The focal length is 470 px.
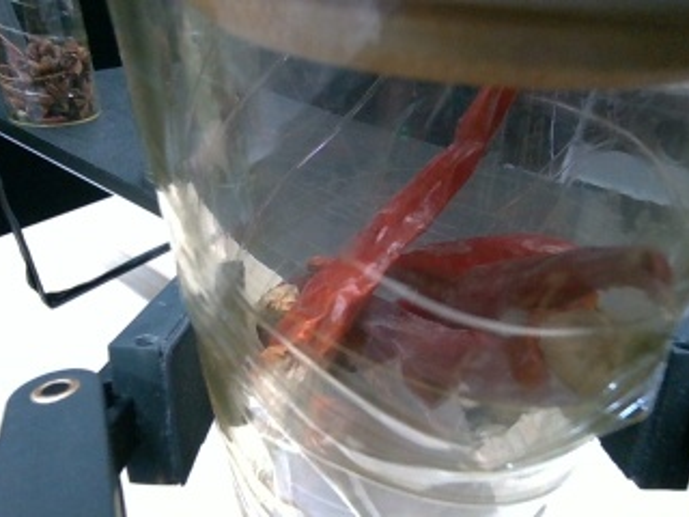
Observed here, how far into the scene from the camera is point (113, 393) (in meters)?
0.07

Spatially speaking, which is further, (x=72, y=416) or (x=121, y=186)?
(x=121, y=186)

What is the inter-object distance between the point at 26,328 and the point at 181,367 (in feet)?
1.63

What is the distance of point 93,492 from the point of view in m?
0.05

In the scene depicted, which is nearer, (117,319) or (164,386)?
(164,386)

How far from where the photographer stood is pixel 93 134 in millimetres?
334

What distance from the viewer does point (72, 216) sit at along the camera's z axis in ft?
2.14

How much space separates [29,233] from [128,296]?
20.6 centimetres

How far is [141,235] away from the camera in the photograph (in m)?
0.62

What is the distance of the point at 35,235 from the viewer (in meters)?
0.61

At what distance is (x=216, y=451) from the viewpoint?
0.37 metres

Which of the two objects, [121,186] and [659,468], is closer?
[659,468]

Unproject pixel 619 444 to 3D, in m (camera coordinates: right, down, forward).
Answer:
(0.047, 0.032, 0.080)

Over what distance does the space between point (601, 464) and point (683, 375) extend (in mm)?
384

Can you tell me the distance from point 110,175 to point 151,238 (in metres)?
0.35

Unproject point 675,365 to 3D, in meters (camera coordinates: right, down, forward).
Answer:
(0.050, 0.016, 0.070)

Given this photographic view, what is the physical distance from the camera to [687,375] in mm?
71
